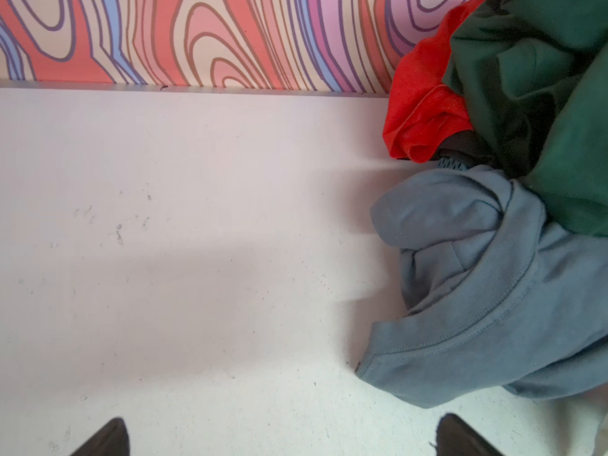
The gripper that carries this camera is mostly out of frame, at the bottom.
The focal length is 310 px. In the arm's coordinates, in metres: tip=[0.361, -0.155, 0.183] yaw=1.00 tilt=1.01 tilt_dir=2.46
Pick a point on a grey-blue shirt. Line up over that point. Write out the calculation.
Grey-blue shirt: at (503, 296)
Going straight down, the gripper lands at: (239, 452)
Offset right in the picture ≈ 0.168 m
Offset up in the picture ≈ 0.081 m
Picture right, in the arm's axes = (cos(yaw), sin(yaw)) = (cos(1.00), sin(1.00)) = (0.540, 0.841)
Picture up, in the arm's axes = (-sin(yaw), cos(yaw)) = (-0.841, 0.540)
Move = offset right · picture right + offset up · picture up = 0.168 · (0.540, 0.841) + 0.081 · (-0.841, 0.540) = (0.023, 0.185) m
Target = tip + move = (0.361, -0.155) + (0.023, 0.185) = (0.384, 0.030) m
Length of the move = √(0.023² + 0.185²) = 0.186 m
Already lined up (within 0.02 m)? 0.186 ≥ 0.02, so no
